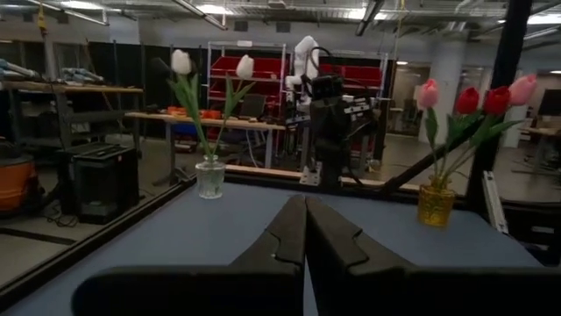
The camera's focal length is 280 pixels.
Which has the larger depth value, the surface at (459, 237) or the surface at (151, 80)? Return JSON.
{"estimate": "surface at (151, 80)"}

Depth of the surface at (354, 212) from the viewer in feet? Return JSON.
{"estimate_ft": 2.1}

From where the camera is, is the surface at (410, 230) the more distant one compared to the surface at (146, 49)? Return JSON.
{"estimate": false}

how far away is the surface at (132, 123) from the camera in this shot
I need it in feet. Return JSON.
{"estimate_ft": 12.1}

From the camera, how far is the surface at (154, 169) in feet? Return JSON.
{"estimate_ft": 11.9}

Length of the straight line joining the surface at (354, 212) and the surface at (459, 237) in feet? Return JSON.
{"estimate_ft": 0.7}

